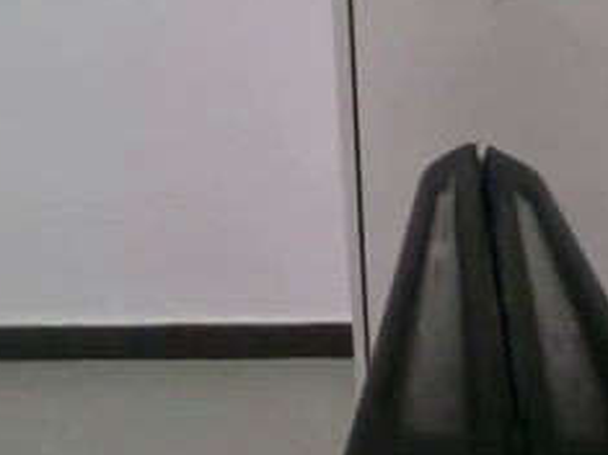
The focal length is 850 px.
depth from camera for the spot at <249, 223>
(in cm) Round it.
91 cm
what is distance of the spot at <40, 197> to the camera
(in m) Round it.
0.90 m
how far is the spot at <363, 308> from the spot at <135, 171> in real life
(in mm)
367 mm
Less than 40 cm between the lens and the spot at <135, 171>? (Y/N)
N
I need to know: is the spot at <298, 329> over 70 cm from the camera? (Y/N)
Y
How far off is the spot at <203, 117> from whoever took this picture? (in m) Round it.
0.81 m
